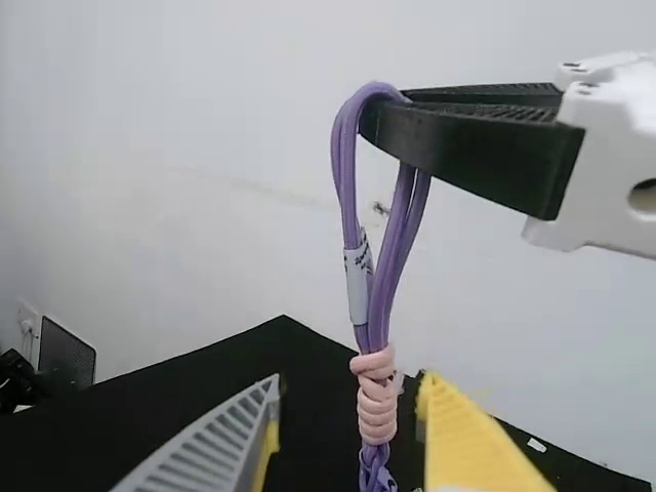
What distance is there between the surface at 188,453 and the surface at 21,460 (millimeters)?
That's roughly 467 mm.

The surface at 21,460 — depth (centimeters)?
About 43.8 cm.

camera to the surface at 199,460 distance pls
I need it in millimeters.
84 mm or so.

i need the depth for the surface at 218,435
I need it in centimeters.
9.1 cm from the camera.

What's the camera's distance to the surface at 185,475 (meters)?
Maybe 0.081 m.

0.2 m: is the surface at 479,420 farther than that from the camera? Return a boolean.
False

